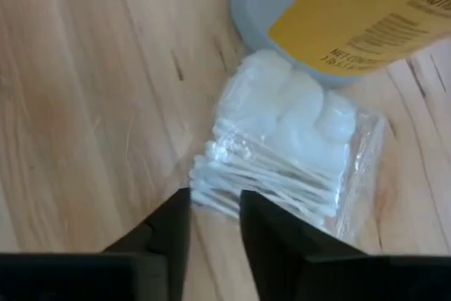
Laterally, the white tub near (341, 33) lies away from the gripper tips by 5 centimeters right.
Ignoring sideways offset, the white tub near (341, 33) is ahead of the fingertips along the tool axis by 3 centimeters.
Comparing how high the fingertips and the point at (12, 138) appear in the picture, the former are lower.
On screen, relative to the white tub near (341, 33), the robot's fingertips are lower.
